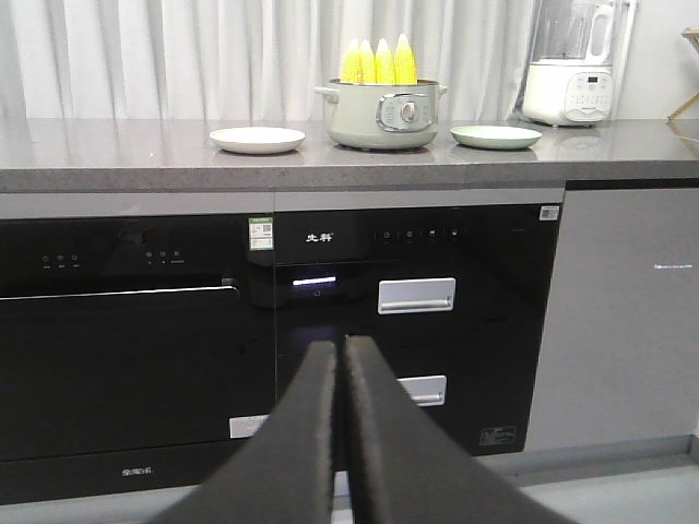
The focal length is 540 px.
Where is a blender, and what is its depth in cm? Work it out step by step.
Position in the image: (569, 90)
Edges: (531, 58), (611, 64)
Size in the image = sqrt((611 - 531)^2 + (64 - 58)^2) = 80 px
Physical size ≈ 22.3 cm
Depth = focal length * physical size / size in the image = 540 * 22.3 / 80 = 150.5 cm
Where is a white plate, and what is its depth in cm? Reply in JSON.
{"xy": [488, 137], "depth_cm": 126.3}
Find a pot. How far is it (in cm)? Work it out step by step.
Position in the image: (367, 115)
Edges: (325, 113), (436, 115)
Size in the image = sqrt((436 - 325)^2 + (115 - 113)^2) = 111 px
Physical size ≈ 23.2 cm
Depth = focal length * physical size / size in the image = 540 * 23.2 / 111 = 112.9 cm
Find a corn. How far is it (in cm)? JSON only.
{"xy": [406, 70], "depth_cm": 119.9}
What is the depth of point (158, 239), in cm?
100.4
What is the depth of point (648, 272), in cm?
126.8
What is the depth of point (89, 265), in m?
0.998
